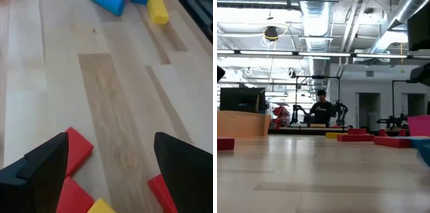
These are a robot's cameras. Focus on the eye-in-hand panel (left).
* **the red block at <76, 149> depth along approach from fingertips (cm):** 5.1
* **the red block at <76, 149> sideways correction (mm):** left by 26
